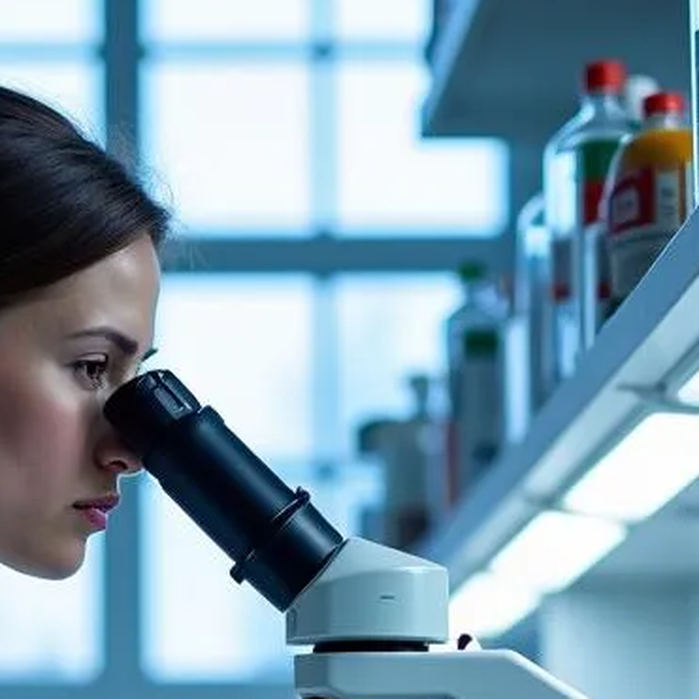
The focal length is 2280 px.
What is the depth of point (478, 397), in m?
2.889
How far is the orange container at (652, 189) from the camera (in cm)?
167.1
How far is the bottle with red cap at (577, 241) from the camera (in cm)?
209.7
